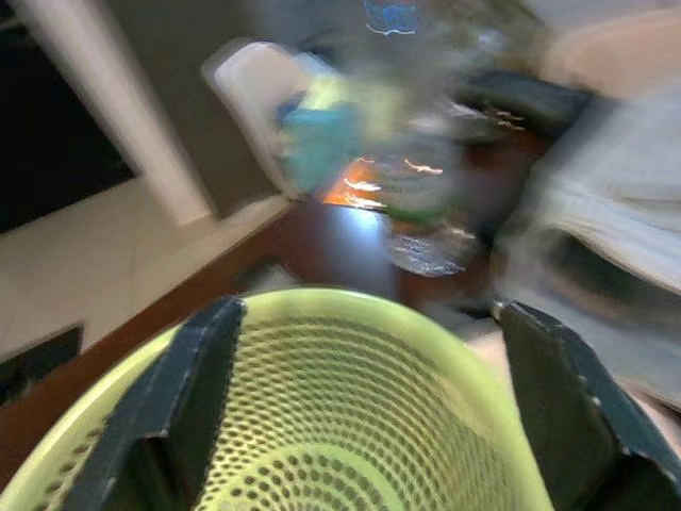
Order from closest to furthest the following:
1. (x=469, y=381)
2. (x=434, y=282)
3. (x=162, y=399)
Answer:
(x=162, y=399)
(x=469, y=381)
(x=434, y=282)

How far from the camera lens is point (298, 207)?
0.56 metres

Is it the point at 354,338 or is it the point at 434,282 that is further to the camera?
the point at 434,282

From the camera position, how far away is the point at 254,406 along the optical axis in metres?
0.30

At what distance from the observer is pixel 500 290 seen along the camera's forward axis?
0.33m

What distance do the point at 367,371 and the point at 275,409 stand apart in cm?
7.8

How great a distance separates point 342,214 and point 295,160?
52.9cm

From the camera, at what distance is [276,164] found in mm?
1054

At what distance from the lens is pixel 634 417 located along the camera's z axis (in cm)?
6.6

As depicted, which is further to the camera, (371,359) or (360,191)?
(360,191)

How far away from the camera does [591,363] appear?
0.248 feet

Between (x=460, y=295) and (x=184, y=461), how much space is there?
0.34m

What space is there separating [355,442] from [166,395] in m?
0.25

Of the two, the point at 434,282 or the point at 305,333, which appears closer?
the point at 305,333

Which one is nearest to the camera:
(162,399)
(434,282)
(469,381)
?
(162,399)

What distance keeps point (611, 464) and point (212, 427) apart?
68mm

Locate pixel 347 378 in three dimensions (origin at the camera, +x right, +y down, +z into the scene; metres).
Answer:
(0.001, 0.083, 0.287)

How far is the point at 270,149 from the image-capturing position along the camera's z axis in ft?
3.37

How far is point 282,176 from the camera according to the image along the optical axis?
3.512 ft

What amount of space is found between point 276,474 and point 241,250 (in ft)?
0.95

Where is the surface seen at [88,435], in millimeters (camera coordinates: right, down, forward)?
(-150, 106, 250)

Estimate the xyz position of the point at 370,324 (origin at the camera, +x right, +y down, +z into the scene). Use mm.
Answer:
(15, 43, 268)

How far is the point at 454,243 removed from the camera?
399 mm
